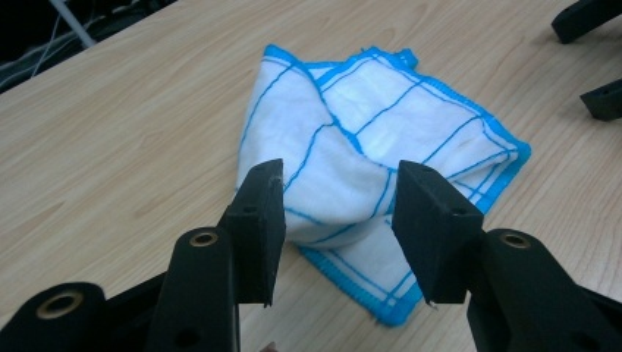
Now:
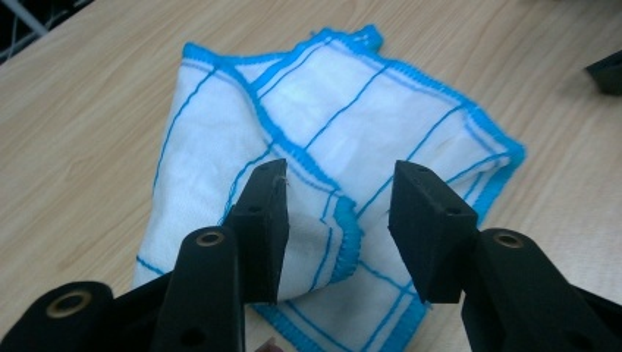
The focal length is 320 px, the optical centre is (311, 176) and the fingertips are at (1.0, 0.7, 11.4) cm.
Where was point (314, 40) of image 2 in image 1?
[364, 55]
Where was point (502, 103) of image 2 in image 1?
[513, 118]
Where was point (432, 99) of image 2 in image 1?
[457, 108]
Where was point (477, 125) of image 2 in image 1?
[493, 131]
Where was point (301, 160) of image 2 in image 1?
[353, 143]
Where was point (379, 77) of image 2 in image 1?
[415, 88]
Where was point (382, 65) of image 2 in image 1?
[418, 79]
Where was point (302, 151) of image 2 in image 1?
[353, 136]
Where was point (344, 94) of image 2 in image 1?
[386, 98]
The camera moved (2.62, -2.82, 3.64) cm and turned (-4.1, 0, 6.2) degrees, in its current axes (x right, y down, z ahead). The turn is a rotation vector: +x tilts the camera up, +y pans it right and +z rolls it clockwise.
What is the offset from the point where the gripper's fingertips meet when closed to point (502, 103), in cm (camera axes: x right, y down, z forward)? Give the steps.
Match in image 1: (513, 118)
Lens distortion: small
Corrected for the turn = (513, 118) rotated by (4.1, 0, -6.2) degrees = (508, 72)
Disparity in y = 72 − 103 = -31 px
Pixels from centre = 72 − 176 = -104 px
Depth = (focal length × move down − pixels from centre × move ahead) ÷ disparity = (320 × (-2.82) − (-104) × 3.64) ÷ (-31) = (-902.4 − (-378.56)) ÷ (-31) = -523.84 ÷ (-31) = 16.9 cm
Right of the camera = (x − centre x) × depth ÷ focal length = (502 − 311) × 16.9 ÷ 320 = 10.1 cm
Down from the camera = (y − centre y) × depth ÷ focal length = (103 − 176) × 16.9 ÷ 320 = -3.9 cm
Offset = (right, down, depth) − fingertips = (10.1, -3.9, 16.9) − (1.0, 0.7, 11.4) = (9.1, -4.6, 5.5) cm
Is that point where the fingertips would close? no
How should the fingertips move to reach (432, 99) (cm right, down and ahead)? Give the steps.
Match in image 1: (457, 108)
Lens distortion: small
Corrected for the turn = (457, 108) rotated by (4.1, 0, -6.2) degrees = (450, 68)
Disparity in y = 68 − 99 = -31 px
Pixels from centre = 68 − 176 = -108 px
Depth = (focal length × move down − pixels from centre × move ahead) ÷ disparity = (320 × (-2.82) − (-108) × 3.64) ÷ (-31) = (-902.4 − (-393.12)) ÷ (-31) = -509.28 ÷ (-31) = 16.4 cm
Right of the camera = (x − centre x) × depth ÷ focal length = (432 − 311) × 16.4 ÷ 320 = 6.2 cm
Down from the camera = (y − centre y) × depth ÷ focal length = (99 − 176) × 16.4 ÷ 320 = -3.9 cm
Offset = (right, down, depth) − fingertips = (6.2, -3.9, 16.4) − (1.0, 0.7, 11.4) = (5.2, -4.6, 5.0) cm
Is that point where the fingertips would close? no
